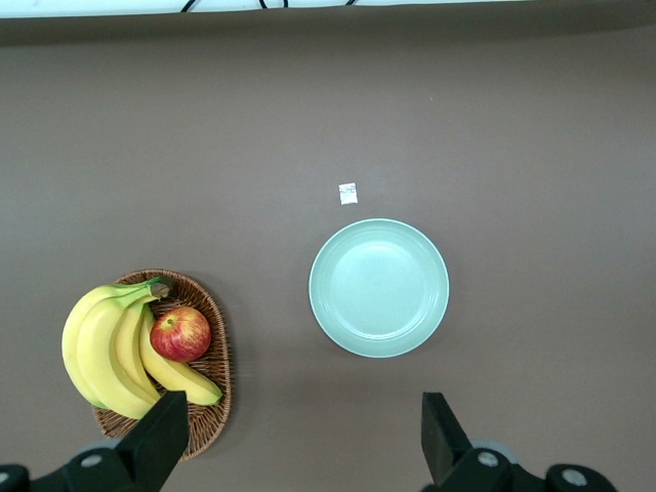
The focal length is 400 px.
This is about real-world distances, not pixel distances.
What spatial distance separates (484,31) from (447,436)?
2.062ft

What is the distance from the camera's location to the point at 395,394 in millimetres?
584

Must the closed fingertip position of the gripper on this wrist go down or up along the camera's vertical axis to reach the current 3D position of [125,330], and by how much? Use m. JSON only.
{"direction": "down", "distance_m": 0.042}

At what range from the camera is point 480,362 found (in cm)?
58.0

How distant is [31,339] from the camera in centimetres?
60.3

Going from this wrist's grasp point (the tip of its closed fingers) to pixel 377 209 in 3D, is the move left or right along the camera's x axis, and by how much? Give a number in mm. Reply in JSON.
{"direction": "right", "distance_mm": 79}

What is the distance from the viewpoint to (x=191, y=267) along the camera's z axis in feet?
1.951

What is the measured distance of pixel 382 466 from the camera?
58.4 cm

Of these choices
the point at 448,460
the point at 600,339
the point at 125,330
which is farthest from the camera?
the point at 600,339

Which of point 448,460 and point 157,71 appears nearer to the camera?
point 448,460

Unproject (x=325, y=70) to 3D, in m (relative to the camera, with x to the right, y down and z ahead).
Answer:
(-0.009, -0.268, 0.589)

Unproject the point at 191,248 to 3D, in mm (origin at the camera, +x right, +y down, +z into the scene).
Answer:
(-210, -3, 595)

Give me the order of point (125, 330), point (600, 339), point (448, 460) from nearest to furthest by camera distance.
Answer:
point (448, 460) < point (125, 330) < point (600, 339)

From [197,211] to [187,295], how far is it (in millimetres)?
126

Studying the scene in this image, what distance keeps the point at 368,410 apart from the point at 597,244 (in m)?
0.414

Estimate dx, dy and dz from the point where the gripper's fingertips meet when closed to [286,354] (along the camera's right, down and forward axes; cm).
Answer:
(-5.6, 9.2, 42.5)

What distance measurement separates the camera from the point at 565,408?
0.575m

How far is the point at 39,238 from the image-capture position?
60.3 centimetres

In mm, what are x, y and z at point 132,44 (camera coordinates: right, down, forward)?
(-302, -314, 599)

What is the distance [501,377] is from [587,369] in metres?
0.126

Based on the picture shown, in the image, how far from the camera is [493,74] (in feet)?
1.905

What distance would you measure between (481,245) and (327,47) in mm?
371

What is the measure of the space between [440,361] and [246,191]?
1.250 ft

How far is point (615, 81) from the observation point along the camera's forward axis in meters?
0.574

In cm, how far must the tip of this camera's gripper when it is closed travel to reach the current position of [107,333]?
42.5

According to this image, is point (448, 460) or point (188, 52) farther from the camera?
point (188, 52)
